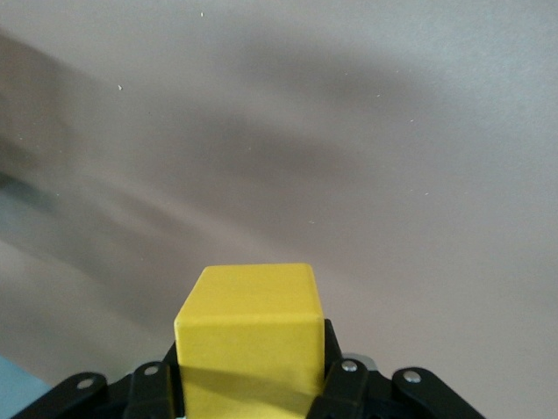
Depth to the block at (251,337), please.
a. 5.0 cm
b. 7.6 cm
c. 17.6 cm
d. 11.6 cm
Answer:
d
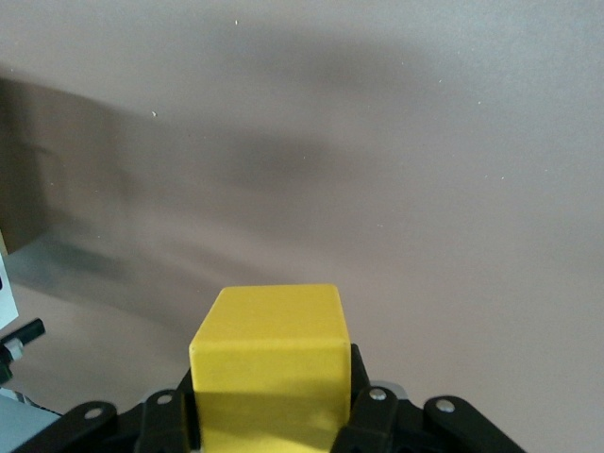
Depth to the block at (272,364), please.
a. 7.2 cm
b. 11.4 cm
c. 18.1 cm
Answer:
b
